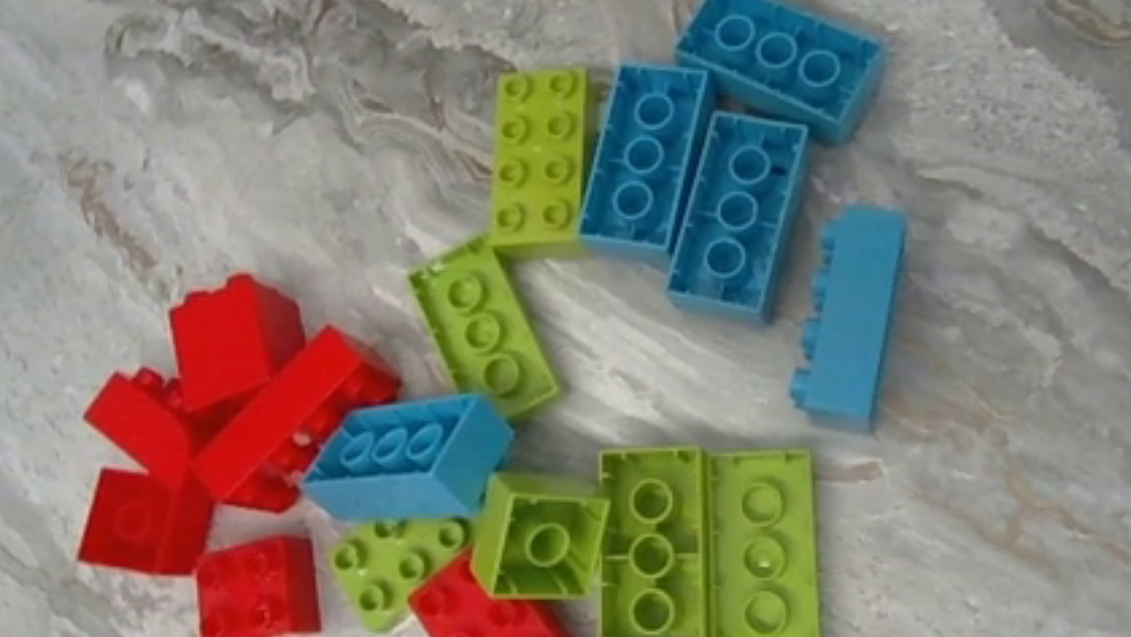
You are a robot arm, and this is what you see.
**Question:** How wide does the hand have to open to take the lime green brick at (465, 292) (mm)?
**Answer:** 31

